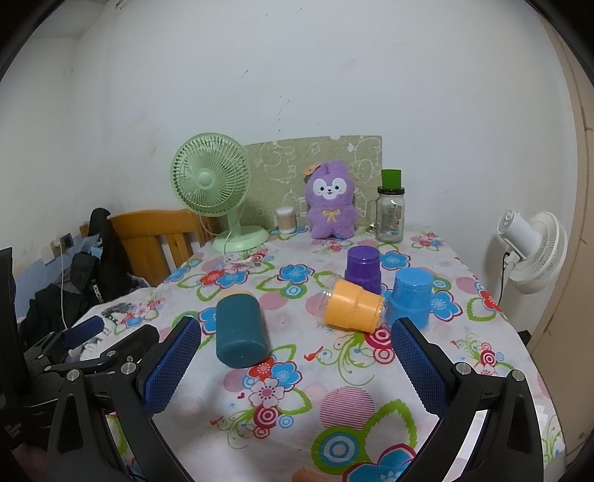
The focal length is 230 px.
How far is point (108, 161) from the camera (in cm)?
72.7
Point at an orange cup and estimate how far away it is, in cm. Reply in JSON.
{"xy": [353, 309], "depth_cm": 28.0}
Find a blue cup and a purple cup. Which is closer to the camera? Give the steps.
Blue cup: pixel (410, 300), depth ~ 25.9 cm
Purple cup: pixel (363, 268), depth ~ 33.9 cm
Depths: 25.9 < 33.9
Closer to the camera: blue cup
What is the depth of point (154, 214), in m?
0.767
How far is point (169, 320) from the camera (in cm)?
36.0
